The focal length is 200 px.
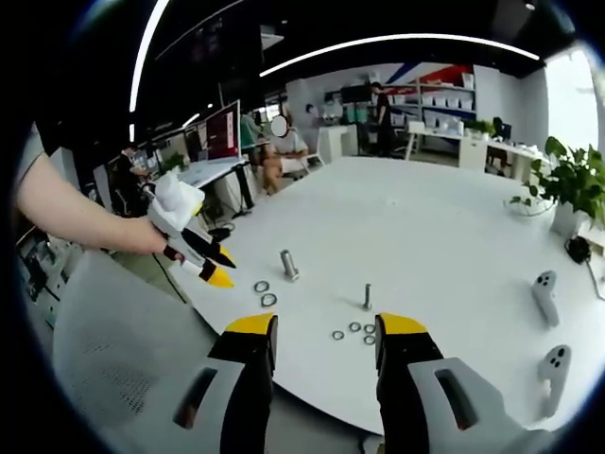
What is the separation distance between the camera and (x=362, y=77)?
4.30m

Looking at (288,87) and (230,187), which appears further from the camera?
(288,87)

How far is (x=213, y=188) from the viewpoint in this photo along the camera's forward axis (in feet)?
7.50

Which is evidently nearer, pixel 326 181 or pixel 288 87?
pixel 326 181

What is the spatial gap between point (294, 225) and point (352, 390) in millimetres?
450

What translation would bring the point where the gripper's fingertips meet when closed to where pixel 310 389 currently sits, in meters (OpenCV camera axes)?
(-0.021, 0.159, 0.074)

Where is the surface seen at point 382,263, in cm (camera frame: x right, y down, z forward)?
(13.2, 7.3, 39.2)

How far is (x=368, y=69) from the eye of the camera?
162.77 inches

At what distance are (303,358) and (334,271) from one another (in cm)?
18.8

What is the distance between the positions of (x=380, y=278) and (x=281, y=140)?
2.28 meters

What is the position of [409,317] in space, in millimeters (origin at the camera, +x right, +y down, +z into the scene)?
(147, 143, 274)

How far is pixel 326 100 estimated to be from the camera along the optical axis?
475.4 cm

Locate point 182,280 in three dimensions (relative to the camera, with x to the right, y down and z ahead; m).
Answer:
(-0.348, 0.136, 0.418)

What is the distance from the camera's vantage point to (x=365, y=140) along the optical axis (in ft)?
12.98

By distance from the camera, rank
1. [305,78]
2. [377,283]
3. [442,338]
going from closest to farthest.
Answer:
[442,338] < [377,283] < [305,78]

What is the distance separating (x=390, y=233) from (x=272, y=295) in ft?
1.03

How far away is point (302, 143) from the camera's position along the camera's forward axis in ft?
7.24

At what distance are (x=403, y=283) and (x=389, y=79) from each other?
5853 mm

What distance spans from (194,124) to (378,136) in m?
4.56

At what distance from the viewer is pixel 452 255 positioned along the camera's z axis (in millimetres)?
367

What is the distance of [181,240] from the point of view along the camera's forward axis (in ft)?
0.79

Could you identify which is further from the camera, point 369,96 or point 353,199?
point 369,96

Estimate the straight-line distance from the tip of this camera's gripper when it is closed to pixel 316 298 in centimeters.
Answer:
22.6

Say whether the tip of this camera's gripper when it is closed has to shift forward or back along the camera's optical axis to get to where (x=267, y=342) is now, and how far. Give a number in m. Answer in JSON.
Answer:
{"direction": "back", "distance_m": 0.051}

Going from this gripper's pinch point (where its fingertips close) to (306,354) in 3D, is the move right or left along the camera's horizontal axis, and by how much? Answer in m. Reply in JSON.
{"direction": "left", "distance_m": 0.028}

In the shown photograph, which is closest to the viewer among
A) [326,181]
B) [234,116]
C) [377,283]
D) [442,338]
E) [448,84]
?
[442,338]

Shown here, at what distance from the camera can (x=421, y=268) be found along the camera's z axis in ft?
1.18
